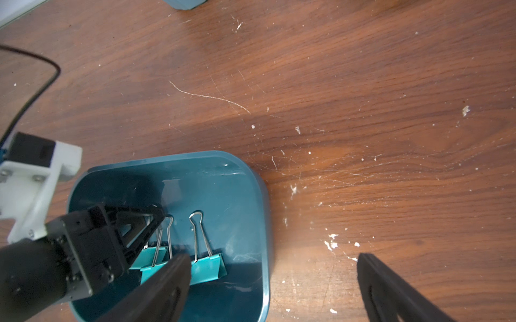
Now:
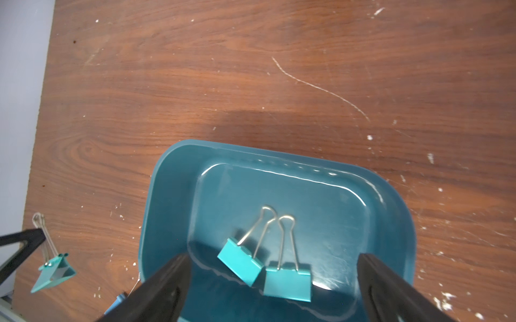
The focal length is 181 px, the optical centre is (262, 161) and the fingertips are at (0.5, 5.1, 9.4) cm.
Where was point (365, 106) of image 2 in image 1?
[245, 102]
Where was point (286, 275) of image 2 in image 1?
[202, 263]
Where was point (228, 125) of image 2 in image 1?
[144, 148]
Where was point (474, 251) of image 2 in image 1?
[342, 193]
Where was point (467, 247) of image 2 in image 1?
[337, 192]
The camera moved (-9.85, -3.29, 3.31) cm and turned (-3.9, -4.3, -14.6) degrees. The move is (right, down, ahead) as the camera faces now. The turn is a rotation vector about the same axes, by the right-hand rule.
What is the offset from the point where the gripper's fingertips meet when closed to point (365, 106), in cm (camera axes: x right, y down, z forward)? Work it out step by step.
In image 1: (245, 102)
Lens distortion: small
Without the rotation = (245, 102) rotated by (3.9, 4.3, 14.6) degrees = (276, 88)
Shift in x = 276 - 365 = -89 px
Pixels from centre = 276 - 262 = 14 px
Depth = (focal length · move right - pixels from centre · move ahead) / shift = (181 · (-9.85) - 14 · 3.31) / (-89) = (-1782.85 - 46.34) / (-89) = -1829.19 / (-89) = 20.6 cm
Right of the camera ≈ 11.7 cm
Down from the camera ≈ -5.9 cm
From the fingertips = (right, down, depth) - fingertips = (11.7, -5.9, 20.6) - (0.5, 5.1, 9.4) = (11.2, -11.0, 11.2) cm
Between the fingers? no
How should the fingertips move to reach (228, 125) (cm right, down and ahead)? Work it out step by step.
In image 1: (144, 148)
Lens distortion: small
Without the rotation = (144, 148) rotated by (3.9, 4.3, 14.6) degrees = (169, 110)
Shift in x = 169 - 228 = -59 px
Pixels from centre = 169 - 262 = -93 px
Depth = (focal length · move right - pixels from centre · move ahead) / shift = (181 · (-9.85) - (-93) · 3.31) / (-59) = (-1782.85 - (-307.83)) / (-59) = -1475.02 / (-59) = 25.0 cm
Right of the camera ≈ -4.7 cm
Down from the camera ≈ -4.6 cm
From the fingertips = (right, down, depth) - fingertips = (-4.7, -4.6, 25.0) - (0.5, 5.1, 9.4) = (-5.2, -9.7, 15.6) cm
Between the fingers? no
